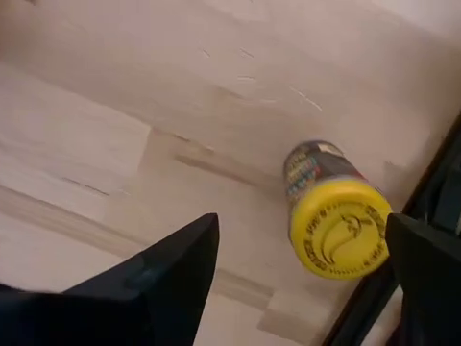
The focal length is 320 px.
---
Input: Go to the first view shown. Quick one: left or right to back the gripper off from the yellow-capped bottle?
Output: left
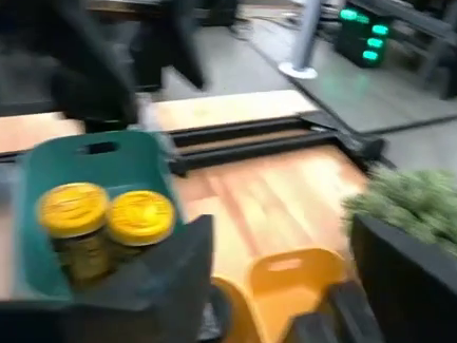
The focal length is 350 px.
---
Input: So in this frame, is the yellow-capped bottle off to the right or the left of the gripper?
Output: left
